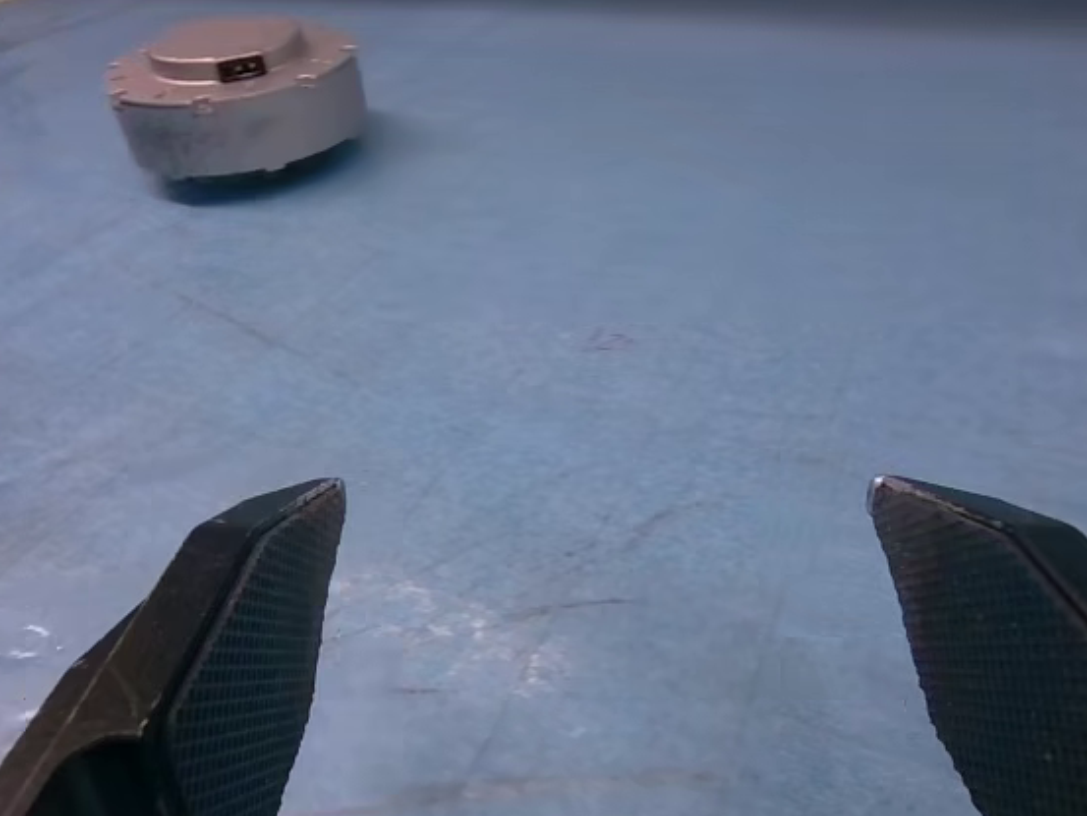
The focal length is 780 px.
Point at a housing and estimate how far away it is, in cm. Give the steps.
Pixel: (238, 99)
Edges: (112, 108), (361, 83)
Size in pixels = sqrt((361 - 112)^2 + (108 - 83)^2) = 250 px
Actual size: about 9.5 cm
Depth = focal length * actual size / size in pixels = 780 * 9.5 / 250 = 29.6 cm
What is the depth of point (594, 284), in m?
0.249
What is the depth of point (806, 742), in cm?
13.1
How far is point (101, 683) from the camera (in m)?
0.062
